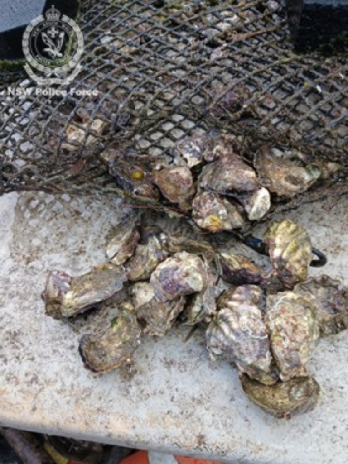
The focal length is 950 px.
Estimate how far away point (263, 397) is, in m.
0.78
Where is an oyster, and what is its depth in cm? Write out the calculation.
Location: (242, 332)
Endpoints: (231, 290), (260, 381)
Size in pixels = √((260 − 231)² + (381 − 290)²) = 96 px
Real size ≈ 8.0 cm
Depth = focal length × real size ÷ size in pixels = 950 × 8.0 ÷ 96 = 79.2 cm
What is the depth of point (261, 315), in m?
0.80
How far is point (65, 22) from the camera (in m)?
0.94
